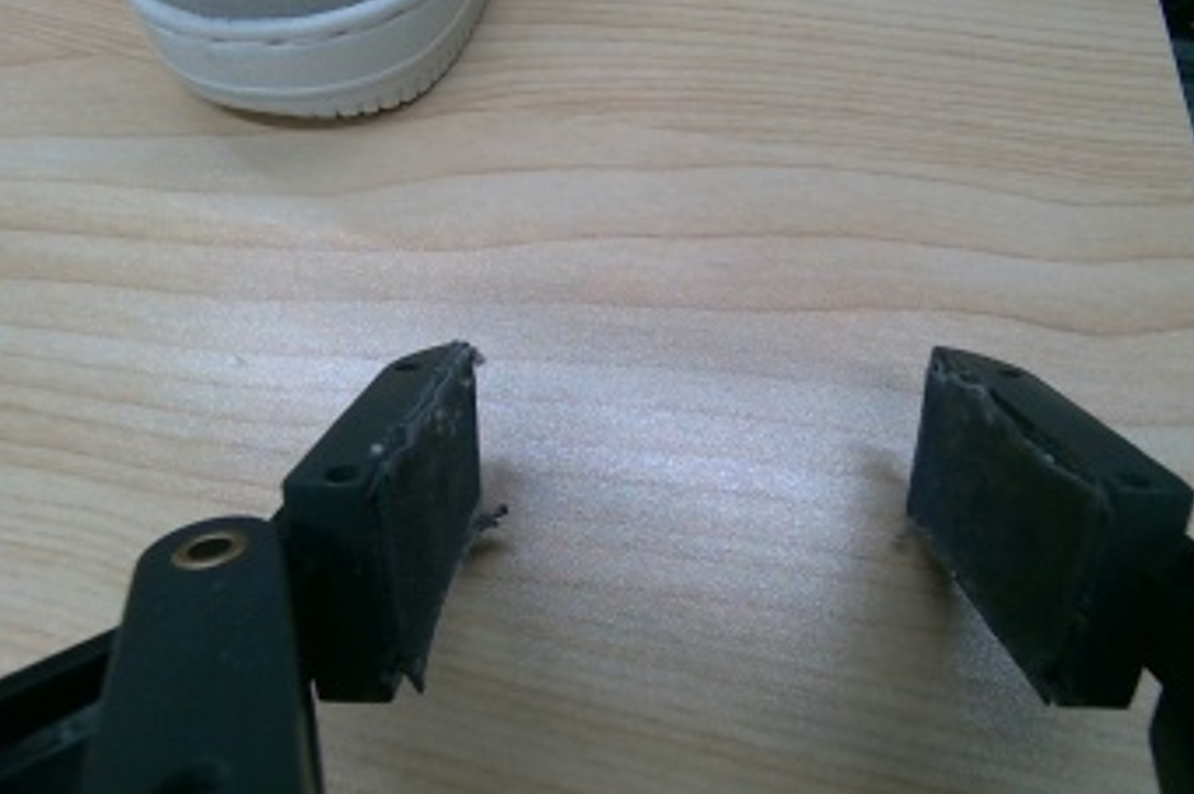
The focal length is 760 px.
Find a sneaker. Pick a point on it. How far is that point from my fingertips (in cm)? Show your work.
Where the fingertips would meet: pixel (696, 418), depth ≈ 11.2 cm
Sneaker: pixel (295, 33), depth ≈ 12.1 cm
Ahead = object depth - fingertip depth = 12.1 - 11.2 = 0.9 cm
Right of the fingertips ≈ -6.3 cm
Down from the fingertips ≈ -6.1 cm
Total distance = √(ahead² + right² + down²) = √(0.9² + (-6.3)² + (-6.1)²) = 8.8 cm
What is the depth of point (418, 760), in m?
0.091
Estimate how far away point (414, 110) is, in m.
0.143
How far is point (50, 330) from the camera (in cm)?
11.9
